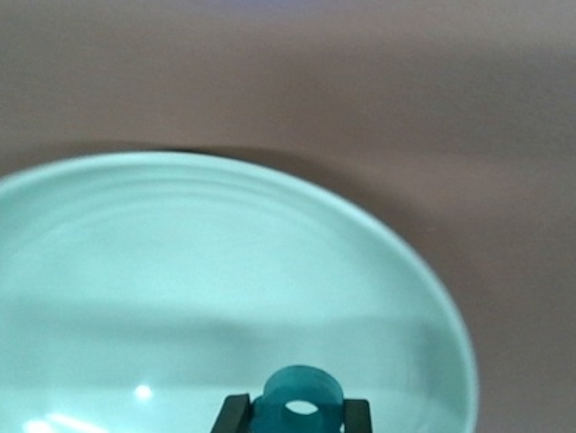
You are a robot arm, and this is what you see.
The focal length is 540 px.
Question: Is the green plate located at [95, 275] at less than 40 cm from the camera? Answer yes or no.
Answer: Yes.

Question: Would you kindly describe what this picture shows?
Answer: A close, slightly blurry view shows part of a shiny pale turquoise plate on a brownish-grey surface, with dark gripper jaws and a teal ring-shaped piece at the bottom edge.

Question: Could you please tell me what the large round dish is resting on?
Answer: The dish is resting on a plain brownish-grey surface.

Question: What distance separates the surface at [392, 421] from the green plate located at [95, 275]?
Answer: 11.9 cm.

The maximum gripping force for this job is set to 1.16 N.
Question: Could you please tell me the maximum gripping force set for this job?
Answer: The maximum gripping force is set to 1.16 N.

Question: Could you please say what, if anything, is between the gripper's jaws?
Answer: A teal piece with a rounded top and a hole through it is between the dark jaws.

